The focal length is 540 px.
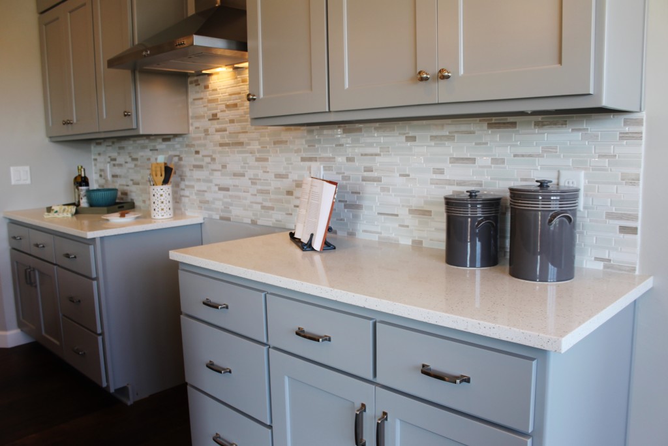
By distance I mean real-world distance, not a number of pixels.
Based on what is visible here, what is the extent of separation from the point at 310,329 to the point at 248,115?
1.39 metres

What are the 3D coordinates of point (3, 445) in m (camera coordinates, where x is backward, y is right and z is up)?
(-2.42, -1.47, -0.99)

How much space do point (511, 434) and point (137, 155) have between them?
9.62ft

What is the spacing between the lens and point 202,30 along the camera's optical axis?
2.20 metres

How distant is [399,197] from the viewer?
202 cm

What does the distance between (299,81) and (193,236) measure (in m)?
1.36

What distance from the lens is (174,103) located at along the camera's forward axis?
9.53 ft

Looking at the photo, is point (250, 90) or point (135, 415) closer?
point (250, 90)

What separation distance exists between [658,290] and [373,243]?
96 cm

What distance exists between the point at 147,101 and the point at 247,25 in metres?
0.96

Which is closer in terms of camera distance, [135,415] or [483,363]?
[483,363]

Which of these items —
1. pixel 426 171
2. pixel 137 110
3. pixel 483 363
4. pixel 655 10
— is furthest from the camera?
pixel 137 110

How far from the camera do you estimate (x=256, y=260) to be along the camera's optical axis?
5.96ft

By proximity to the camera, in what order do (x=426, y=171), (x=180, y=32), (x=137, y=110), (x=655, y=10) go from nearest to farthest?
(x=655, y=10) < (x=426, y=171) < (x=180, y=32) < (x=137, y=110)

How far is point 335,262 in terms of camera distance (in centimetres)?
178

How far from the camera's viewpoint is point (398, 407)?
52.0 inches

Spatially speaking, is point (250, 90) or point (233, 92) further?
point (233, 92)

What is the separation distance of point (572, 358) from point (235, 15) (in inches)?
76.4

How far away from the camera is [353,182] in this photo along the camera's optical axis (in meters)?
2.18

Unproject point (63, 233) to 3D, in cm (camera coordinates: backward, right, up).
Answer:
(-285, -142, -5)

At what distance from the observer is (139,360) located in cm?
279

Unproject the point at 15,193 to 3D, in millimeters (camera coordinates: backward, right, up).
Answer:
(-3576, -2096, 193)

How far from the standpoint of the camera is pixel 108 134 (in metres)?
3.11
